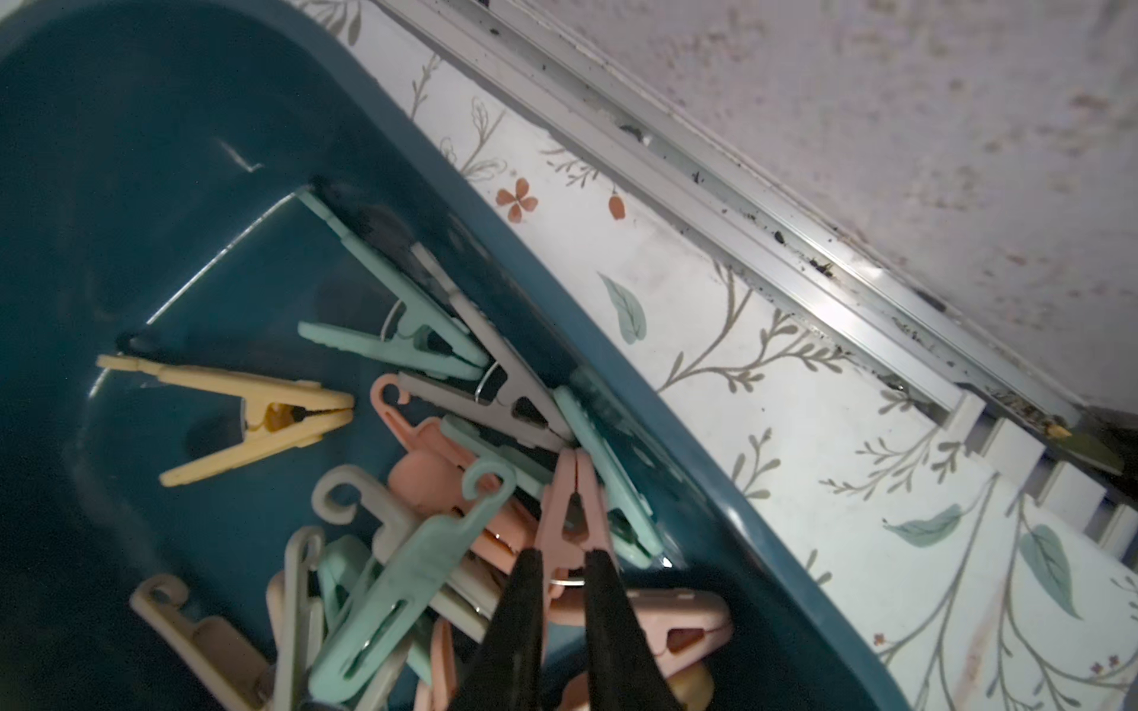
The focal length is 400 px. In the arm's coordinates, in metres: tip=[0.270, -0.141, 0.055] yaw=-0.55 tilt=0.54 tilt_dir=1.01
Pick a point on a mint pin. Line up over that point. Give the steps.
Mint pin: pixel (610, 493)
Going straight down, the gripper lands at: (566, 552)
Offset right in the image: about 0.013 m
Offset up in the image: about 0.011 m
Image right, in the arm's axes = (cos(yaw), sin(yaw)) = (cos(-0.55), sin(-0.55)) = (0.853, -0.523)
Image up, in the arm's axes = (-sin(yaw), cos(yaw)) = (0.523, 0.853)
Move = offset right * image right + offset up * image up = 0.013 * (0.853, -0.523) + 0.011 * (0.523, 0.853) = (0.017, 0.003) m
Goal = tip + move = (0.270, -0.141) + (0.017, 0.003) = (0.287, -0.138) m
Length of the move = sqrt(0.017^2 + 0.003^2) = 0.017 m
Lined up to begin with (within 0.02 m)? 0.017 < 0.02, so yes
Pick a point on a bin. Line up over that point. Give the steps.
Bin: pixel (184, 124)
Going straight down, the gripper lands at: (566, 552)
Offset right in the image: about -0.100 m
Offset up in the image: about 0.103 m
Image right, in the arm's axes = (cos(yaw), sin(yaw)) = (cos(-0.55), sin(-0.55)) = (0.853, -0.523)
Image up, in the arm's axes = (-sin(yaw), cos(yaw)) = (0.523, 0.853)
Move = offset right * image right + offset up * image up = -0.100 * (0.853, -0.523) + 0.103 * (0.523, 0.853) = (-0.031, 0.140) m
Goal = tip + move = (0.270, -0.141) + (-0.031, 0.140) = (0.239, -0.001) m
Length of the move = sqrt((-0.031)^2 + 0.140^2) = 0.143 m
Lined up to begin with (within 0.02 m)? 0.143 >= 0.02, so no
